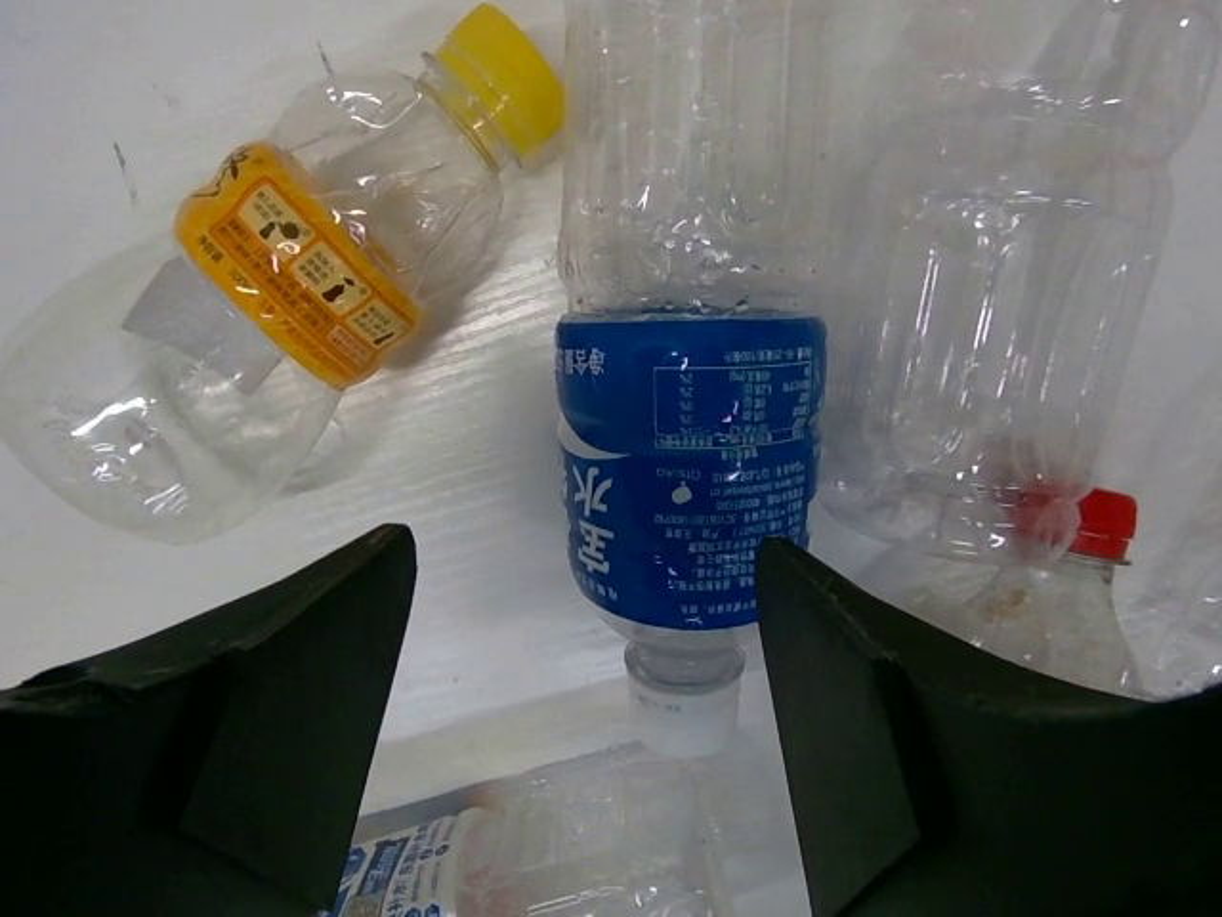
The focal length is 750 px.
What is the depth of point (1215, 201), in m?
0.20
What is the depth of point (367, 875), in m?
0.22
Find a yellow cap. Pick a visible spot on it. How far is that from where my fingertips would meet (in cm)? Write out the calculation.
Where the fingertips would meet: pixel (580, 549), depth ≈ 14.9 cm
Yellow cap: pixel (489, 56), depth ≈ 16.6 cm
Ahead = object depth - fingertip depth = 16.6 - 14.9 = 1.7 cm
Right of the fingertips ≈ -2.1 cm
Down from the fingertips ≈ -10.8 cm
Total distance = √(ahead² + right² + down²) = √(1.7² + (-2.1)² + (-10.8)²) = 11.1 cm
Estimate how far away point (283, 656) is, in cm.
9.2
